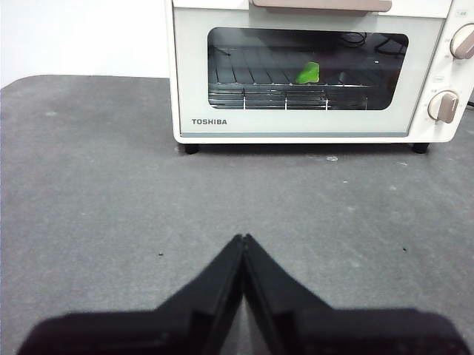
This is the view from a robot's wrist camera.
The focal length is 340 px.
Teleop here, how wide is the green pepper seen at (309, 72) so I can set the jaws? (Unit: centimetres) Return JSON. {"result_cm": 2.2}
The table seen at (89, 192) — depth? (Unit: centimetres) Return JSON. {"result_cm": 36.1}
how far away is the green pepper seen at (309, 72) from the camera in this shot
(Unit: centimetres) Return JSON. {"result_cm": 38.5}
